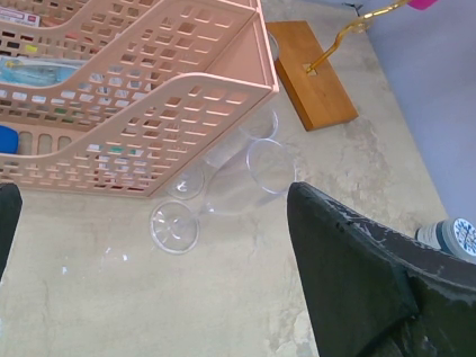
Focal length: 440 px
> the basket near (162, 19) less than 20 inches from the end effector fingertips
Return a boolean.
True
